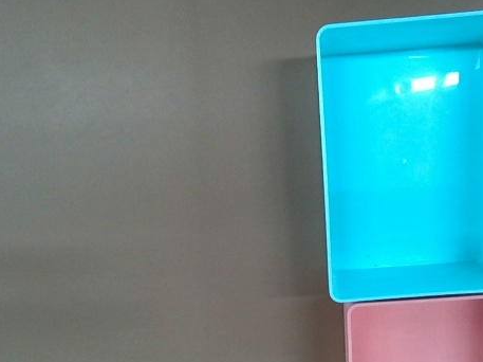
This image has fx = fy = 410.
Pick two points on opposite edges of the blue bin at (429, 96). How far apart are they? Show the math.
Physical size ≈ 31.8 cm
Opposite edges: (427, 16), (441, 294)
Size in pixels = √((441 - 427)² + (294 - 16)²) = 278 px
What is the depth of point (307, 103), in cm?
55.4
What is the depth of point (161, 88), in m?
0.555
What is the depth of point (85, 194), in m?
0.586
